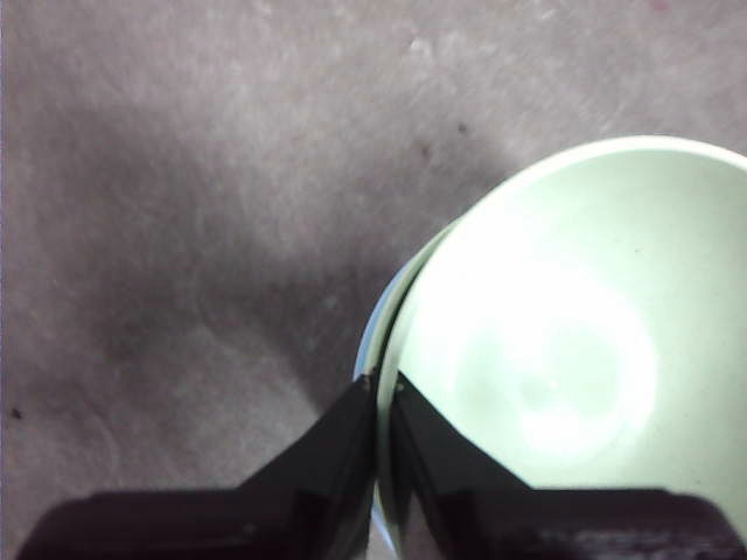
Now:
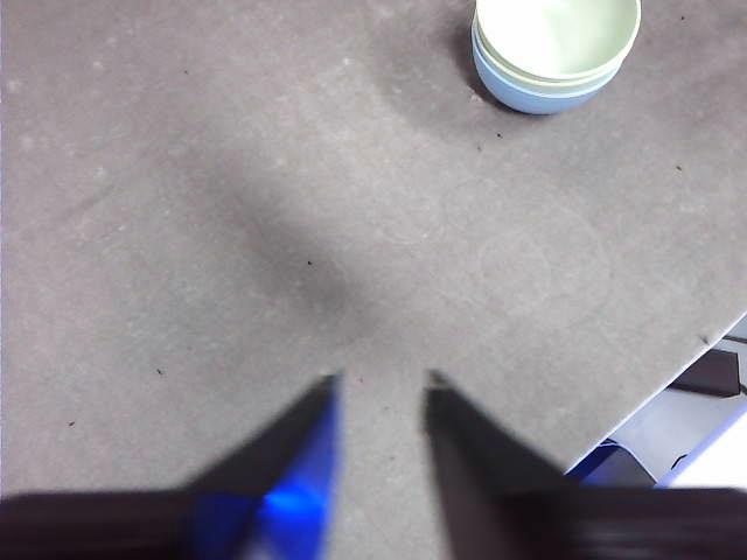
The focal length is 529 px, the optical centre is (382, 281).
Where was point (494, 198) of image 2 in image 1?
hidden
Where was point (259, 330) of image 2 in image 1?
out of view
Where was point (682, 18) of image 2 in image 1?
out of view
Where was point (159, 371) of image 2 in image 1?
out of view
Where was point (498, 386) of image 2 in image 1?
out of view
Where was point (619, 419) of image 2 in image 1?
out of view
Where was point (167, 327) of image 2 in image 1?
out of view
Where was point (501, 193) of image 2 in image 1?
hidden
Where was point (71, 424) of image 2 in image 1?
out of view
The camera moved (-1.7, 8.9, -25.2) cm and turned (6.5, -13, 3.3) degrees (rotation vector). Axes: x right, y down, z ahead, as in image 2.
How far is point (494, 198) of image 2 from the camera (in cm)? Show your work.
Match in image 1: hidden, so can't triangulate
Estimated depth ≈ 48.0 cm
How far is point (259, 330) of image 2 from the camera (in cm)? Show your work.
Match in image 1: out of view, so can't triangulate
Estimated depth ≈ 43.5 cm
